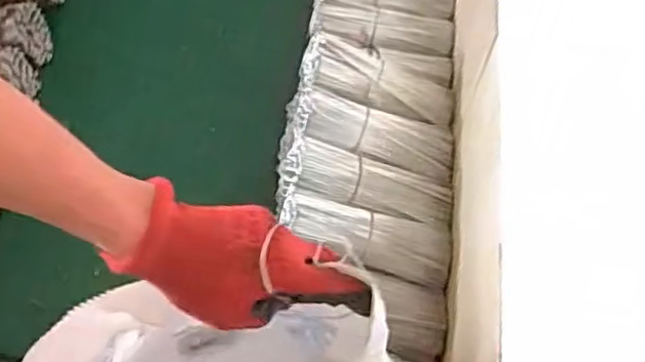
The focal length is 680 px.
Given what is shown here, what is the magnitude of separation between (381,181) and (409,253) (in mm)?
147

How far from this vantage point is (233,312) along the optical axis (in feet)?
1.398

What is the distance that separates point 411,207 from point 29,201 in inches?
37.63

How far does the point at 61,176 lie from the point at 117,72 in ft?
5.566

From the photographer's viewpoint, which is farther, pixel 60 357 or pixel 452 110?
pixel 452 110

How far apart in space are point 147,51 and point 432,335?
125.6cm

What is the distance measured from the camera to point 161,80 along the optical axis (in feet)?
6.490

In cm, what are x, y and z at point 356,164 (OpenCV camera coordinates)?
(6.4, -3.1, 129.1)

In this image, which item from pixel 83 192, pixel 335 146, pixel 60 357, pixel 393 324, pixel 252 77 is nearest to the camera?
pixel 83 192

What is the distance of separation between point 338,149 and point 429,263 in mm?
272

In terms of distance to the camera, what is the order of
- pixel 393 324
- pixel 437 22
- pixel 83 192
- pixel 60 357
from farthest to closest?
pixel 437 22 > pixel 393 324 > pixel 60 357 > pixel 83 192

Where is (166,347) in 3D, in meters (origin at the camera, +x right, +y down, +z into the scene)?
(-0.176, 0.189, 0.752)

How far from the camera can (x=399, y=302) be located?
1195 mm

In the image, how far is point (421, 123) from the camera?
1.364m

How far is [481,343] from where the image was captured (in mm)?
1166

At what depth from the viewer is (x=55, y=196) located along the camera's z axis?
14.73 inches

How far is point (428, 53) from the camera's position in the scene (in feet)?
4.936

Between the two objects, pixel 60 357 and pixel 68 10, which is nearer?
pixel 60 357

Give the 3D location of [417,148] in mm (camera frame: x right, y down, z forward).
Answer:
(182, -63, 1337)

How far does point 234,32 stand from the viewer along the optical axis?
1.980 meters

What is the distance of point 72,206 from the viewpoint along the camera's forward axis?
1.240ft

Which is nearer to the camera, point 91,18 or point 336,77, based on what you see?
point 336,77
